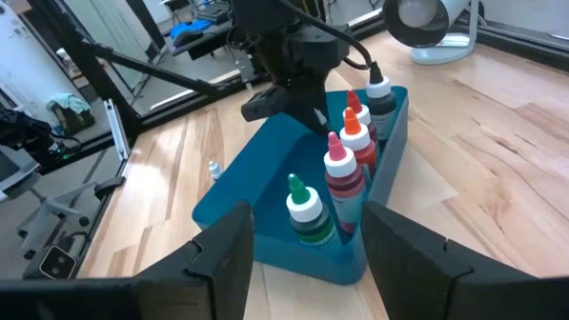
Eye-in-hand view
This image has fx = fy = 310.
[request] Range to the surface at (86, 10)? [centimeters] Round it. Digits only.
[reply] 398
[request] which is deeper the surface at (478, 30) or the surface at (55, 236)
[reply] surface at (55, 236)
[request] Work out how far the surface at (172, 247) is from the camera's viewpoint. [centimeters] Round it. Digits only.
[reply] 41
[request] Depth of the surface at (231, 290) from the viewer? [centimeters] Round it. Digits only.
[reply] 7
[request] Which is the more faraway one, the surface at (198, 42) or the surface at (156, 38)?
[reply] surface at (156, 38)
